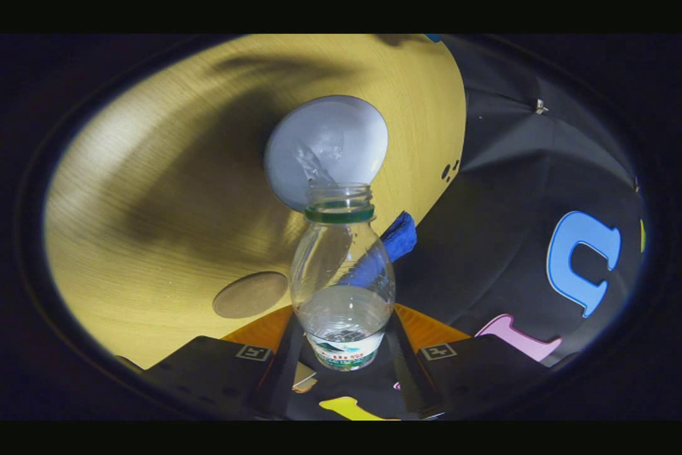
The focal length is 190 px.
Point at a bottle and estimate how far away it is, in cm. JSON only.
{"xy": [341, 272], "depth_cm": 9.5}
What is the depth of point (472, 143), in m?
0.456
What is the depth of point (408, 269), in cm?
50.0
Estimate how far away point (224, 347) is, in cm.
6.5
